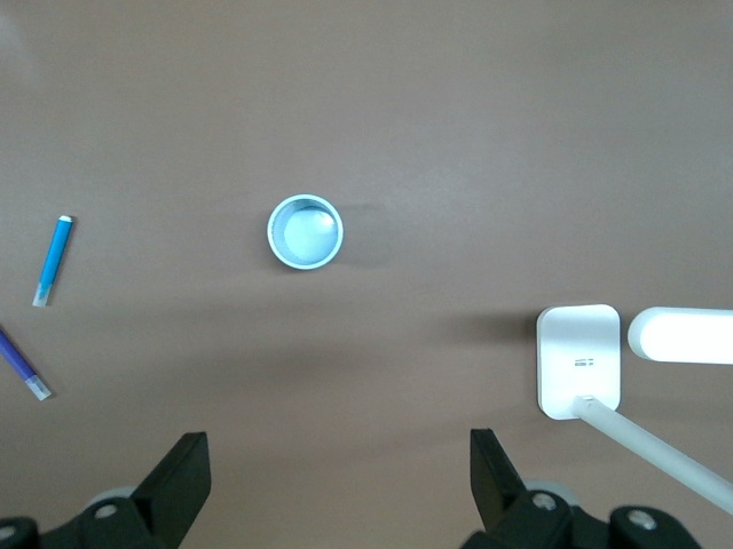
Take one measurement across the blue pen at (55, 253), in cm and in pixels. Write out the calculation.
True size ≈ 13.3 cm
Endpoints: (39, 306), (67, 216)
Apparent size = √((67 - 39)² + (306 - 216)²) = 94 px
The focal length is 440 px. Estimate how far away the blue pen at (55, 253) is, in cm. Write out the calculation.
Depth = focal length × true size / apparent size = 440 × 13.3 / 94 = 62.3 cm
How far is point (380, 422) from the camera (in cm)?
65.8
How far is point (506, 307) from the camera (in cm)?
65.1
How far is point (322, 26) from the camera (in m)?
0.61
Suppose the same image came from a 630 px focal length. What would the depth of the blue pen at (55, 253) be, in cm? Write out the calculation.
Depth = focal length × true size / apparent size = 630 × 13.3 / 94 = 89.1 cm
